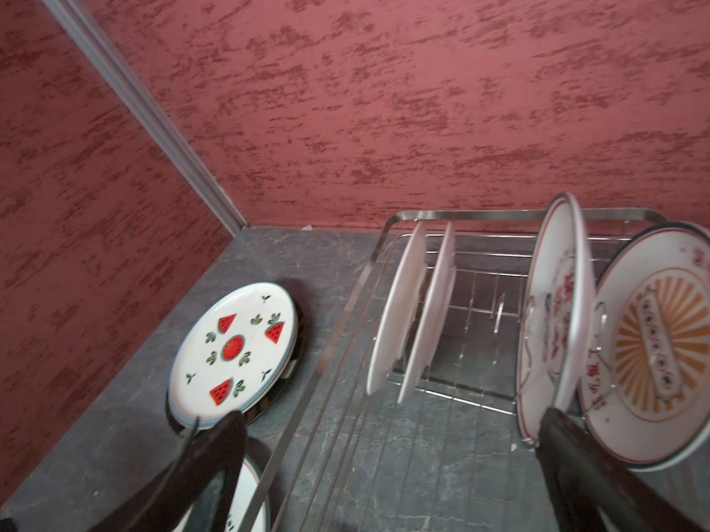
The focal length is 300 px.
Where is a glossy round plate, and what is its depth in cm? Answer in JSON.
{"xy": [669, 338], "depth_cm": 21.9}
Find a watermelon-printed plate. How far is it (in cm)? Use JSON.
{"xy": [234, 351], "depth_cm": 45.3}
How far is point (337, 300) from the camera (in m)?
0.50
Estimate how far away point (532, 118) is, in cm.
36.7
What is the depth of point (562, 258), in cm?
27.4
